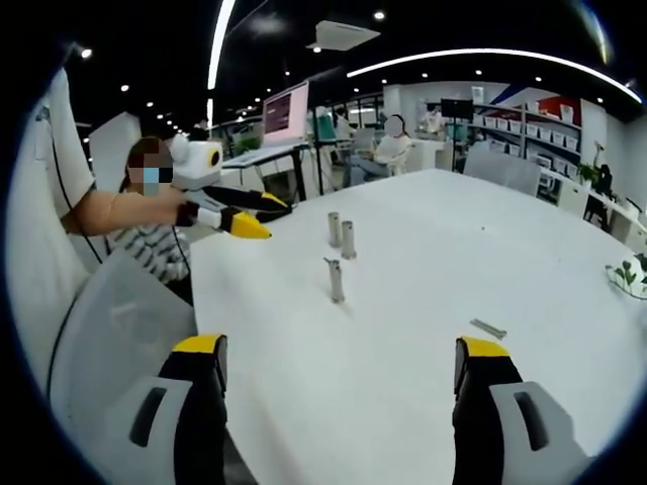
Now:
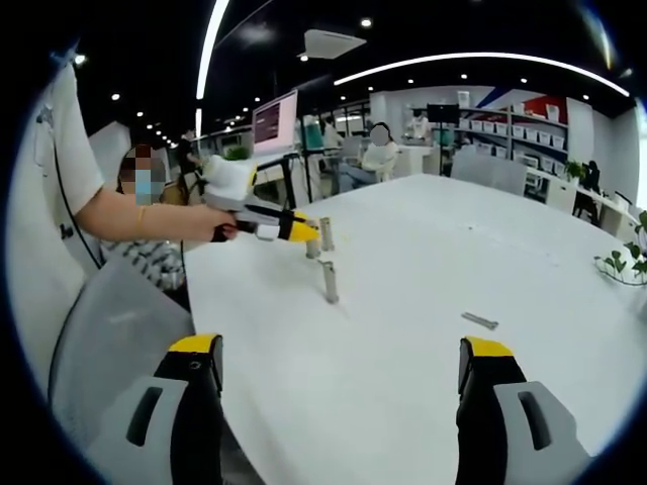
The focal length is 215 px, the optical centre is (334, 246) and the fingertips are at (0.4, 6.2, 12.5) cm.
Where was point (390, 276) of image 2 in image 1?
[398, 276]
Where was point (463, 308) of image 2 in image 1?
[471, 314]
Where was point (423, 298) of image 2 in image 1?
[431, 302]
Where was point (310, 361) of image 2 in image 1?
[313, 363]
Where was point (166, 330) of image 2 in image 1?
[169, 326]
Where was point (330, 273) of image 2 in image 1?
[336, 272]
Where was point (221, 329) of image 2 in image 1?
[226, 329]
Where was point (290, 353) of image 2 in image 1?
[293, 354]
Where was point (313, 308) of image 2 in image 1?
[318, 307]
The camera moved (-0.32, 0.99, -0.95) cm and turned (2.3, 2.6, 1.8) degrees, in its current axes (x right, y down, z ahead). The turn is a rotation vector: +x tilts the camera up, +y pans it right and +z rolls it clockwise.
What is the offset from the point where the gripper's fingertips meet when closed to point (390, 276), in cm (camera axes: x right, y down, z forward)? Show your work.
In image 1: (398, 276)
Lens distortion: small
Without the rotation = (398, 276) rotated by (-2.3, -2.6, -1.8) degrees = (389, 283)
Shift in y = 283 − 276 = 7 px, too small to triangulate
Depth ≈ 33.6 cm
Right of the camera ≈ 9.1 cm
Down from the camera ≈ 4.8 cm
From the fingertips = (right, down, depth) − fingertips = (9.1, 4.8, 33.6) − (0.4, 6.2, 12.5) = (8.7, -1.4, 21.1) cm
Between the fingers? no
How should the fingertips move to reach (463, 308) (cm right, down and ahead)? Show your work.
In image 1: (471, 314)
Lens distortion: too large to triangulate
Depth ≈ 24.9 cm
Right of the camera ≈ 17.8 cm
Down from the camera ≈ 8.6 cm
From the fingertips = (right, down, depth) − fingertips = (17.8, 8.6, 24.9) − (0.4, 6.2, 12.5) = (17.4, 2.4, 12.4) cm
Between the fingers? no
